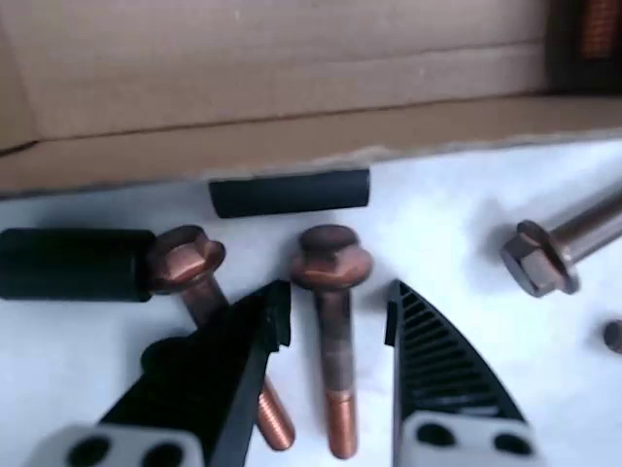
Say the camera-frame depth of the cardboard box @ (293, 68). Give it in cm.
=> It's about 10.6 cm away.
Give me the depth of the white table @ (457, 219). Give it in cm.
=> Depth: 12.2 cm.
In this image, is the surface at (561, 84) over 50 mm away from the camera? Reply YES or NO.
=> YES
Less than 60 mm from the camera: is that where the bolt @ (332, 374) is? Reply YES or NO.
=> NO
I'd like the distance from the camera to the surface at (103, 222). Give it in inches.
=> Its depth is about 4.8 in.
